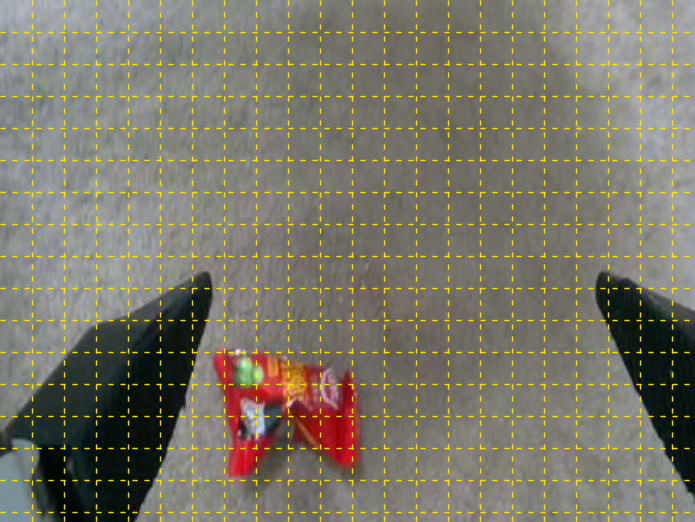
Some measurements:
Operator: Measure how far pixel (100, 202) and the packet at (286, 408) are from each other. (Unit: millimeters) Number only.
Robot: 132
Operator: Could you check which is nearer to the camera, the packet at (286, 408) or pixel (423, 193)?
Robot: packet at (286, 408)
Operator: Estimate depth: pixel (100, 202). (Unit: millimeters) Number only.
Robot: 237
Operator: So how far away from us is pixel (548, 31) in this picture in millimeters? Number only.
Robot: 289
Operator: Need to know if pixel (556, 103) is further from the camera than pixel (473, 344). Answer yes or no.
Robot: yes
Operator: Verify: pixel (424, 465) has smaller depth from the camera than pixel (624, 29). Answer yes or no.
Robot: yes
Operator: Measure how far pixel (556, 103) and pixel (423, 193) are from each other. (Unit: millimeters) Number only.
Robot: 102
